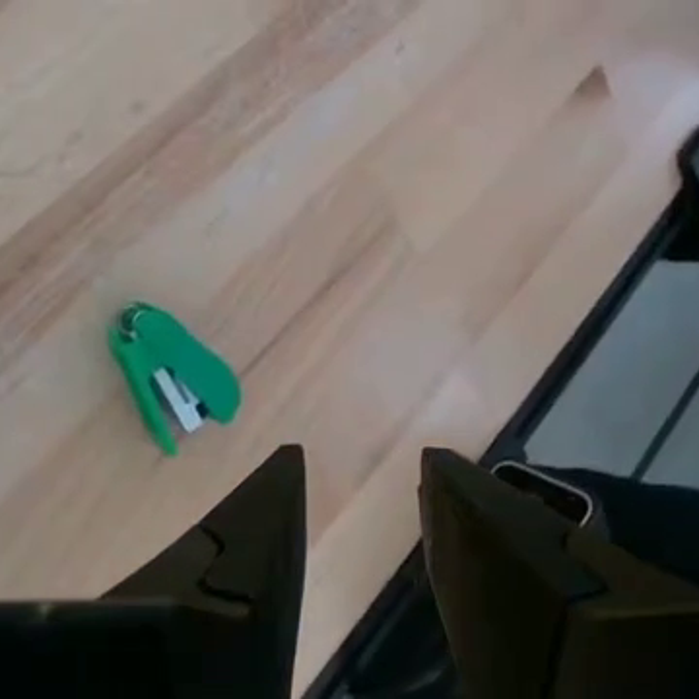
Looking at the green staple remover at <181, 379>, how wide is it in meters? Roughly is fine.
Answer: approx. 0.02 meters
wondering how long the green staple remover at <181, 379> is
I need it in meters. Roughly is fine.
Answer: approx. 0.04 meters
depth of the green staple remover at <181, 379>
I need it in meters. Roughly is fine.
Answer: approx. 0.16 meters
